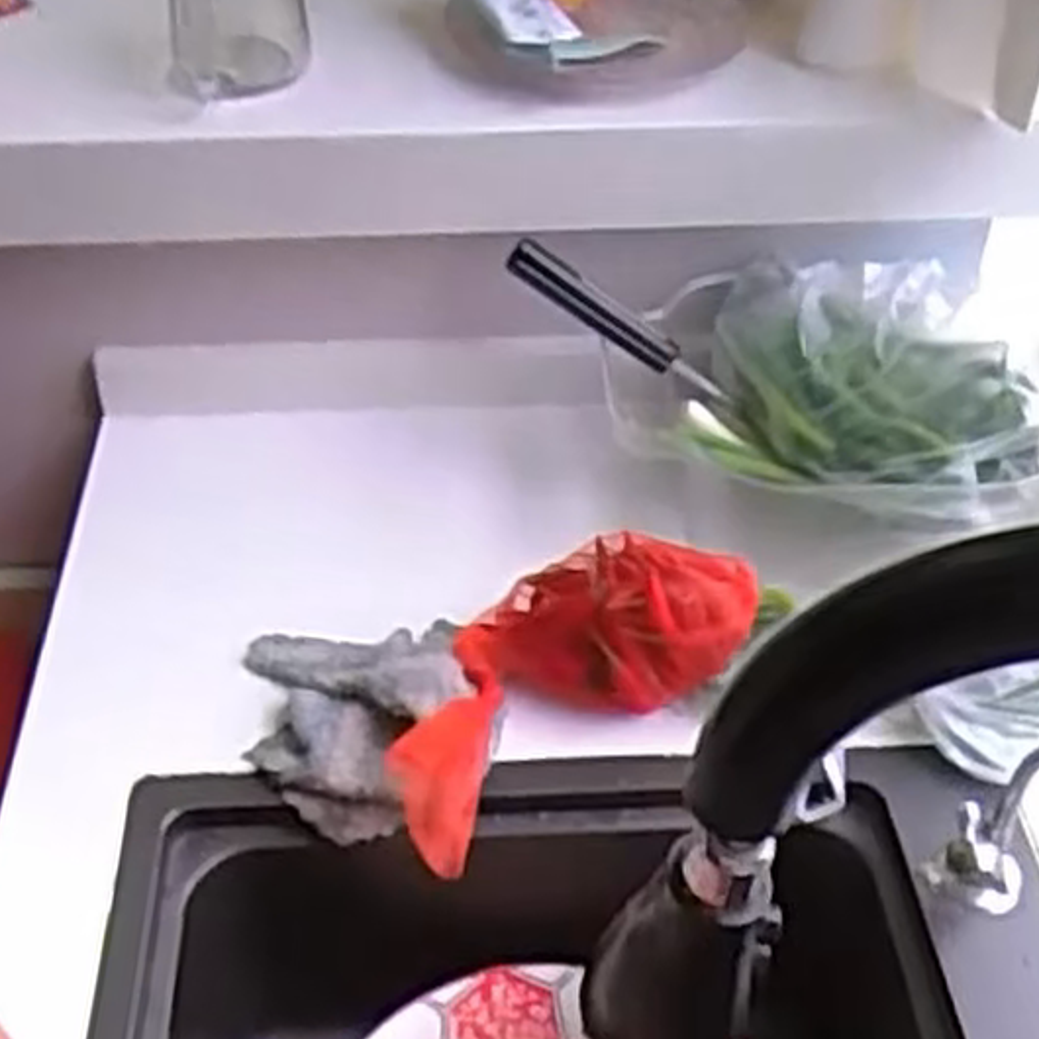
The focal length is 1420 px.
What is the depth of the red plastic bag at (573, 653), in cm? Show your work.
Edge pixels: (407, 831), (752, 566)
Actual span ≈ 22.7 cm
Span in the image = √((752 − 407)² + (831 − 566)²) = 435 px
Depth = focal length × actual span / span in the image = 1420 × 22.7 / 435 = 74.1 cm
